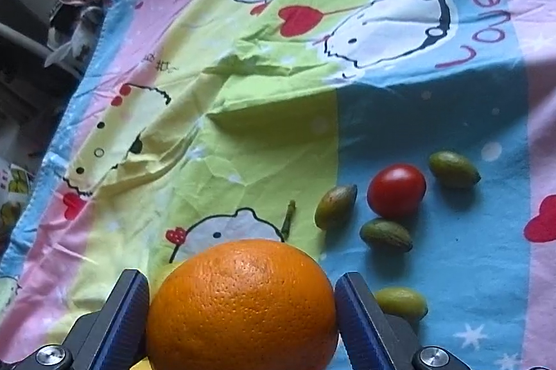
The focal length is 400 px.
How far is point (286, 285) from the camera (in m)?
0.10
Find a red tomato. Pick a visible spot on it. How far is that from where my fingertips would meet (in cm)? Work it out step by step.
Where the fingertips would meet: pixel (244, 287), depth ≈ 12.9 cm
Red tomato: pixel (396, 192), depth ≈ 19.6 cm
Forward = object depth - fingertip depth = 19.6 - 12.9 = 6.7 cm
Right of the fingertips ≈ 8.0 cm
Down from the fingertips ≈ -2.9 cm
Distance = sqrt(forward^2 + right^2 + down^2) = sqrt(6.7^2 + 8.0^2 + (-2.9)^2) = 10.8 cm
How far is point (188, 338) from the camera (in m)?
0.10
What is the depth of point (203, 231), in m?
0.26
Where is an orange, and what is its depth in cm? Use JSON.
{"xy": [246, 319], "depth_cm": 9.8}
